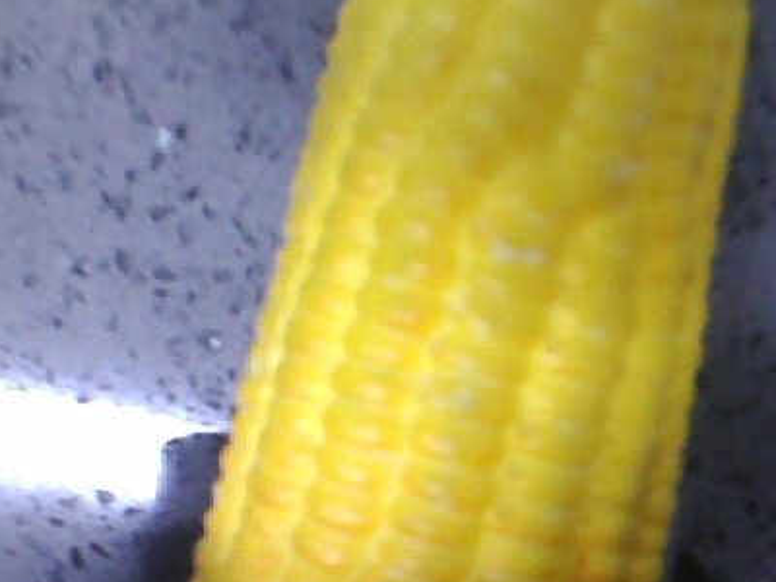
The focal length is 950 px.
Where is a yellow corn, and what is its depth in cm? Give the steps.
Pixel: (435, 544)
Opposite edges: (247, 380), (678, 466)
Size in the image = √((678 − 247)² + (466 − 380)²) = 439 px
Real size ≈ 4.5 cm
Distance = focal length × real size ÷ size in the image = 950 × 4.5 ÷ 439 = 9.7 cm
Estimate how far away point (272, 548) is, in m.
0.09
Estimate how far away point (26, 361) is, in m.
0.14
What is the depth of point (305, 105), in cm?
12.9
